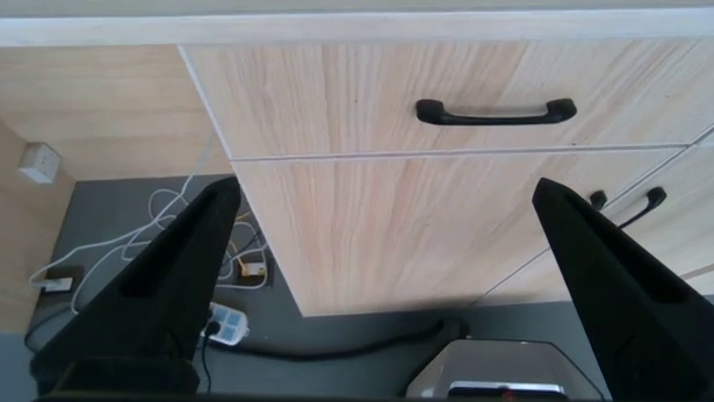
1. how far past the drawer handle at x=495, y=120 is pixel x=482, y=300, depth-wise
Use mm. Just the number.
634
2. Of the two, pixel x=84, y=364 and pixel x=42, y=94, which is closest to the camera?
pixel x=84, y=364
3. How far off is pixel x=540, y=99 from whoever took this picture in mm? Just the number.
299
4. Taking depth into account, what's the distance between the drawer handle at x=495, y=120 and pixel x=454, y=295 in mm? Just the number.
650
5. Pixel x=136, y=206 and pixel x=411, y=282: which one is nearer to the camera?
pixel x=411, y=282
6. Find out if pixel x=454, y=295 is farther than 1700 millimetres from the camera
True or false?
false
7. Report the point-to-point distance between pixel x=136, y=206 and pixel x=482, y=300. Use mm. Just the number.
949
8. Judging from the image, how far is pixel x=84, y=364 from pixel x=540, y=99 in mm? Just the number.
319
